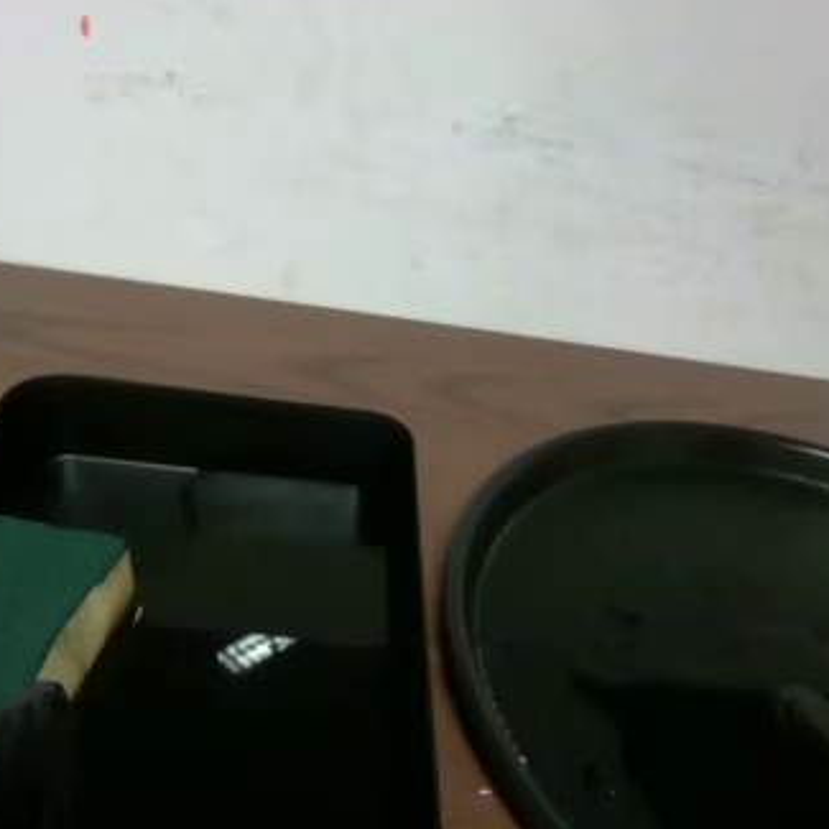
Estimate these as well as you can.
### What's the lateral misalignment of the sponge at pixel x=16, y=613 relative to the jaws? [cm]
Should be 13.4 cm left.

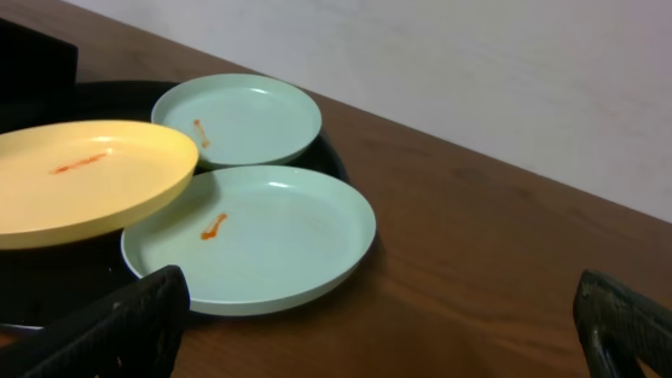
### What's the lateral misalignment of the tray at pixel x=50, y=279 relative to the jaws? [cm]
Should be 21.8 cm left.

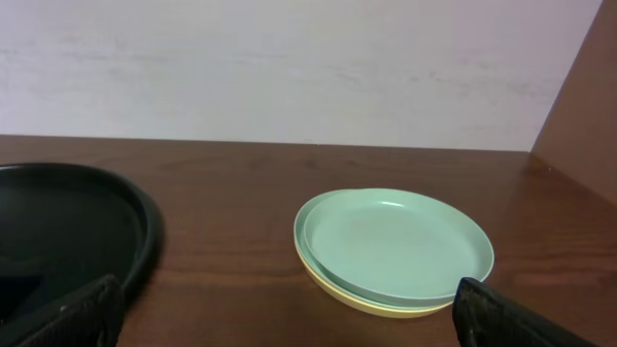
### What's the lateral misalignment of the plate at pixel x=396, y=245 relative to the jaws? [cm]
Should be 12.5 cm right.

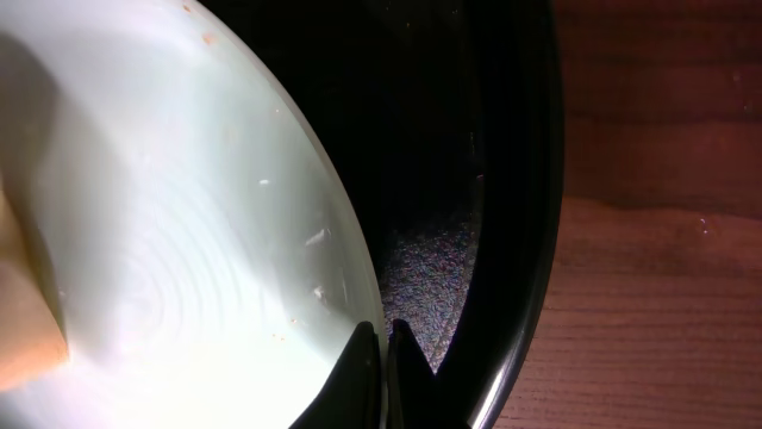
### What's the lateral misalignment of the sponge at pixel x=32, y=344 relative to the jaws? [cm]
Should be 10.9 cm left.

